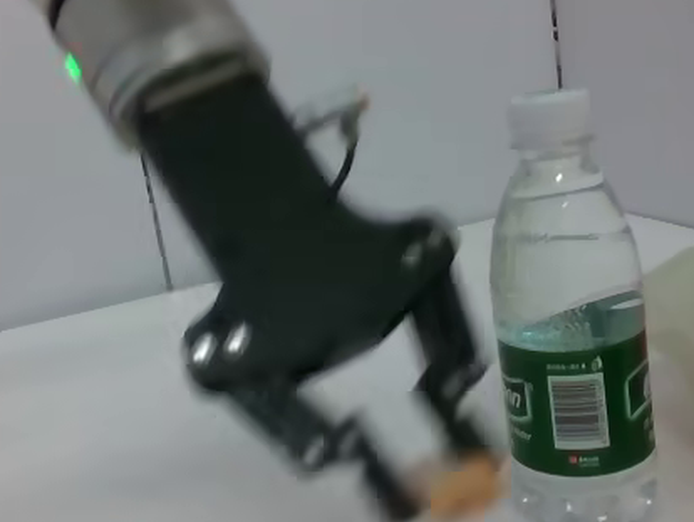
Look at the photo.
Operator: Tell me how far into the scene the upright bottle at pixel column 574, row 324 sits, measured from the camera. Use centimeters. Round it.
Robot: Somewhere near 39 cm.
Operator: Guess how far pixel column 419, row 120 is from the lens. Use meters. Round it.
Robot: Pixel column 419, row 120 sits about 0.94 m away.
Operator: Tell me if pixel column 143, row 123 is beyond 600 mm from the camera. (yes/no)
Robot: No
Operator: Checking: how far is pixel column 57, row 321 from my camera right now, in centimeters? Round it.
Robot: Somewhere near 85 cm.
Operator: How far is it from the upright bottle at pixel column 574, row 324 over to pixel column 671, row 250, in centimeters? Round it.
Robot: Just about 44 cm.
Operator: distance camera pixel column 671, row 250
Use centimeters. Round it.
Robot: About 80 cm from the camera.
